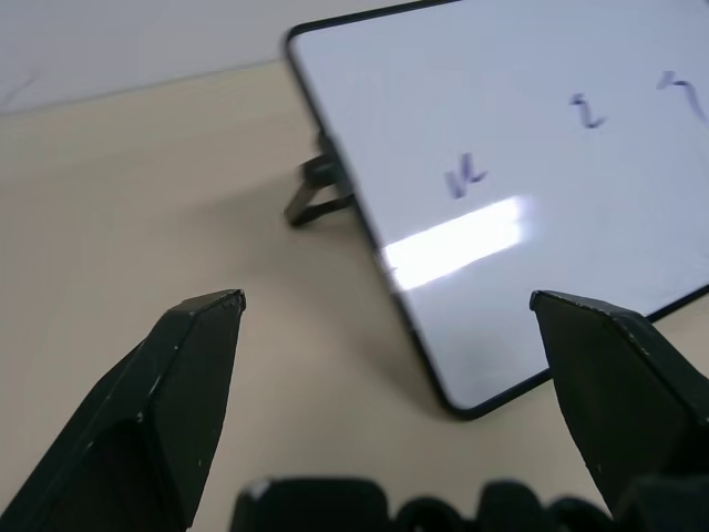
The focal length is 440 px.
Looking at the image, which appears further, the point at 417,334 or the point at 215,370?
the point at 417,334

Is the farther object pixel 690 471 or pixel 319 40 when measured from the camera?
pixel 319 40

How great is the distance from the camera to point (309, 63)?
193 mm

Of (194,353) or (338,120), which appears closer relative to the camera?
(194,353)

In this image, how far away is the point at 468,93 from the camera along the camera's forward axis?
20.9cm

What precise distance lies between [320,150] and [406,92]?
0.174 feet

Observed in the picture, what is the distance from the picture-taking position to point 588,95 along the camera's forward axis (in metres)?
0.23

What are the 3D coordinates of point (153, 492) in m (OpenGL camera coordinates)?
(-0.030, -0.034, -0.065)

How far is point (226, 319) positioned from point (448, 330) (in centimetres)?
11.0

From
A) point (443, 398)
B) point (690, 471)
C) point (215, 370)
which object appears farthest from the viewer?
point (443, 398)

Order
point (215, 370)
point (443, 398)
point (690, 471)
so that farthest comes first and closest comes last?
point (443, 398) → point (215, 370) → point (690, 471)

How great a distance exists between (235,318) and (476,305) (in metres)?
0.12

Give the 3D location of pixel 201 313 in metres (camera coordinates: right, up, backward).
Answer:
(-0.027, -0.008, -0.079)

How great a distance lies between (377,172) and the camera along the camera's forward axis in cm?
18.8

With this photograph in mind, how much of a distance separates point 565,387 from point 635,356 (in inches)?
0.88

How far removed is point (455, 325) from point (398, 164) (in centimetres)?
7.4

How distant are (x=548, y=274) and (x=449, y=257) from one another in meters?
0.05

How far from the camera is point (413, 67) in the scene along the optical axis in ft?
0.68

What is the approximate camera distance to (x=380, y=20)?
208 millimetres

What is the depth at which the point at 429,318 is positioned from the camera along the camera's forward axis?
17.8cm

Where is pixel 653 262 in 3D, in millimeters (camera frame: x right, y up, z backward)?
(148, 4, -212)

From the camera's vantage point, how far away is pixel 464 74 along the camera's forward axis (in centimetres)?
21.1

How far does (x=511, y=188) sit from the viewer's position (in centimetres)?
20.1
